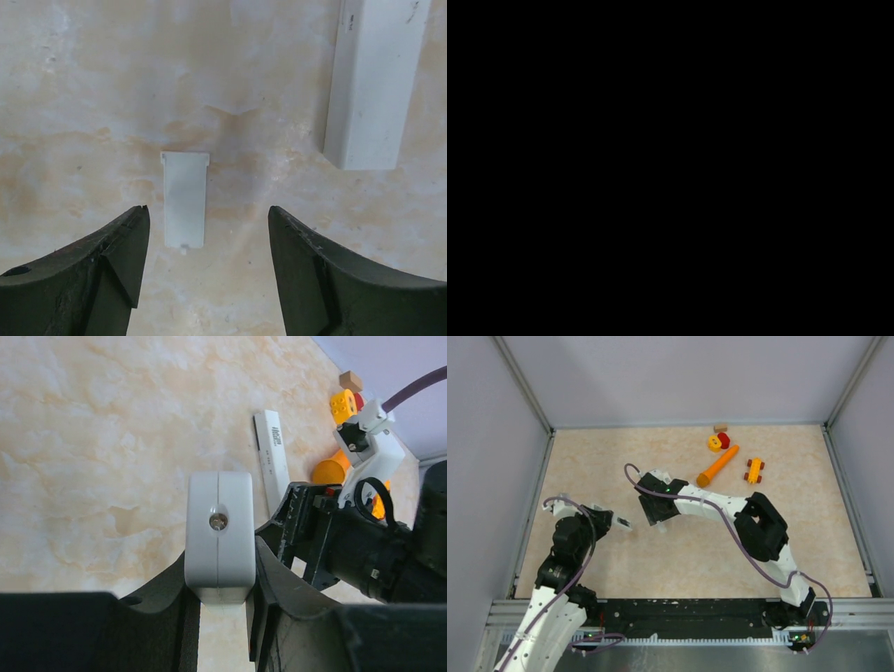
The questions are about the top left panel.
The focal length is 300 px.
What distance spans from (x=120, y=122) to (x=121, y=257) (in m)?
0.08

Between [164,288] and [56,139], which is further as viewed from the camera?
[164,288]

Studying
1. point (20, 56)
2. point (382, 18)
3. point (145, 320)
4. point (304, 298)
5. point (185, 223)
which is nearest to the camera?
point (304, 298)

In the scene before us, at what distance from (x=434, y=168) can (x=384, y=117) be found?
0.07m

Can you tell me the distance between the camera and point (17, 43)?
0.469ft

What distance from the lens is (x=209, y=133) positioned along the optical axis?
0.16 m

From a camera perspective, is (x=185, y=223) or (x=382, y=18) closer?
(x=382, y=18)

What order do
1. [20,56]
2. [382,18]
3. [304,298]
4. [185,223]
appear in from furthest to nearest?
[185,223], [20,56], [382,18], [304,298]

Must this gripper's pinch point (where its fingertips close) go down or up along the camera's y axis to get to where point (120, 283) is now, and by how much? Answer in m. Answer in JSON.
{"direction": "down", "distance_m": 0.018}

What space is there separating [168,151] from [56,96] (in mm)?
64

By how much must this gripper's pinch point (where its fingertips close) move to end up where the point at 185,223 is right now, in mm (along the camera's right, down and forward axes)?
(-15, 12, 33)

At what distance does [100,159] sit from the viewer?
16.5 centimetres

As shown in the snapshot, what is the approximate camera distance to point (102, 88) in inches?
5.99

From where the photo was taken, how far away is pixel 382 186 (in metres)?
0.18

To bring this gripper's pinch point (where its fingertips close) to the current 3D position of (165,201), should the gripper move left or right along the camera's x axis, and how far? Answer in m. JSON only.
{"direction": "left", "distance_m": 0.025}

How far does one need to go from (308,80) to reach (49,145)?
0.467 feet

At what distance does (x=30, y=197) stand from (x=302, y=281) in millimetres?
158

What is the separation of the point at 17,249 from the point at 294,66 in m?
0.20

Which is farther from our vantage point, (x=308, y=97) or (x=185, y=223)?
(x=185, y=223)

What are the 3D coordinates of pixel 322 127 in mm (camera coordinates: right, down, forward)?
(53, -22, 165)

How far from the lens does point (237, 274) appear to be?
0.20 metres

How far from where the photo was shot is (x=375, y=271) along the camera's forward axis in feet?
0.24

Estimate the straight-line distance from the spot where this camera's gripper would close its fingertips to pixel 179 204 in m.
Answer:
0.03

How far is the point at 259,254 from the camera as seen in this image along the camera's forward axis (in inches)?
7.54

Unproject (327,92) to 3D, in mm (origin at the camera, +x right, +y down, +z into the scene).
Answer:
(54, -39, 159)

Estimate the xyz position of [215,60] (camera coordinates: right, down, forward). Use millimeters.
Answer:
(-4, -53, 150)

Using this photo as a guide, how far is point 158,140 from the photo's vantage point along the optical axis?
0.16 m
